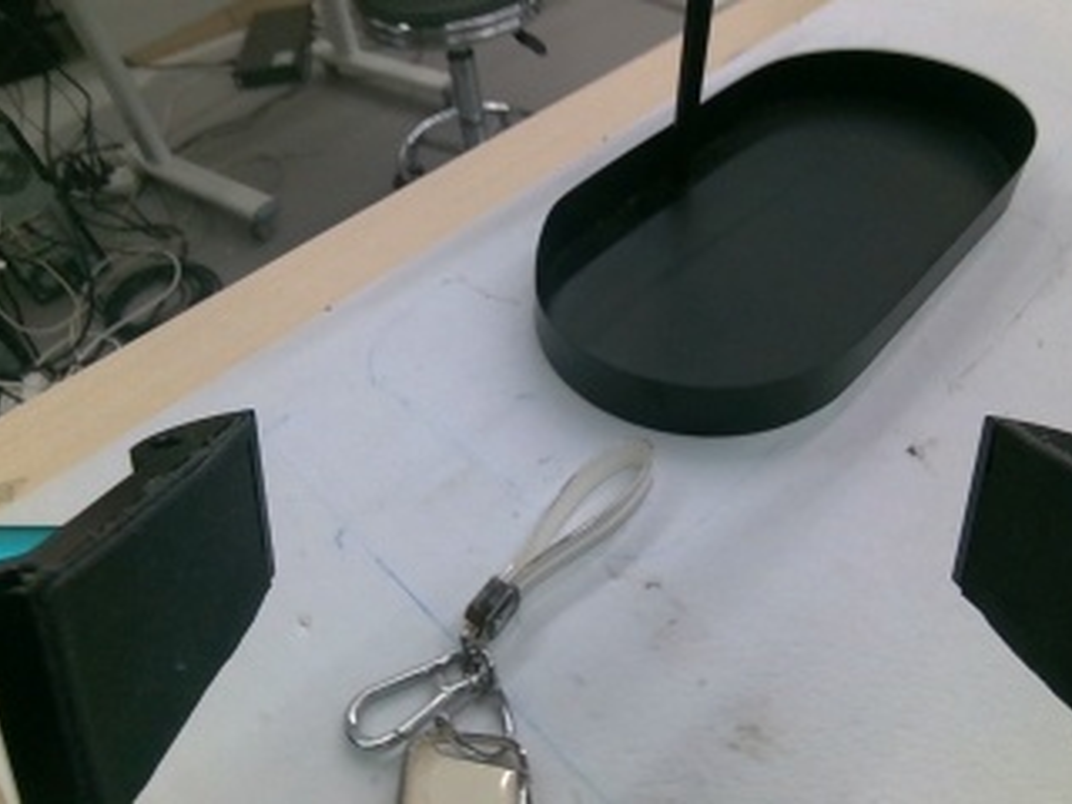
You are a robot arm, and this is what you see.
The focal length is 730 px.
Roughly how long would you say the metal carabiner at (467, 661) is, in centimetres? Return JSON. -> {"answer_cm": 4.9}
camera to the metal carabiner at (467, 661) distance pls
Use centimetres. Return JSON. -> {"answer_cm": 23.2}
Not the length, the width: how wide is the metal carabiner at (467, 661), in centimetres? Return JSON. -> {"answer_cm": 1.7}
